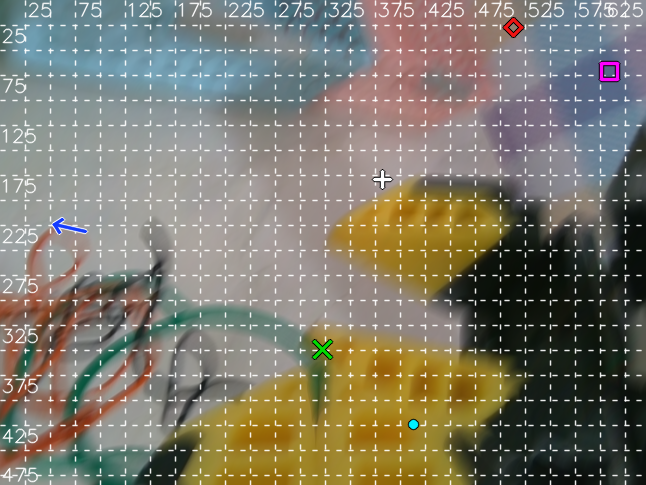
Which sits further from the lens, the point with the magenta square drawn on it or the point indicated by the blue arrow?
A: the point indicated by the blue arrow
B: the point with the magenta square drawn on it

B

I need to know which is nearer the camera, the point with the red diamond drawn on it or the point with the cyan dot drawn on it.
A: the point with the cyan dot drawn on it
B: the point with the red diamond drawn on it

A

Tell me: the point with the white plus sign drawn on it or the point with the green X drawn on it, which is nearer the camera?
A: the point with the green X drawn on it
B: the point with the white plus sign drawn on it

A

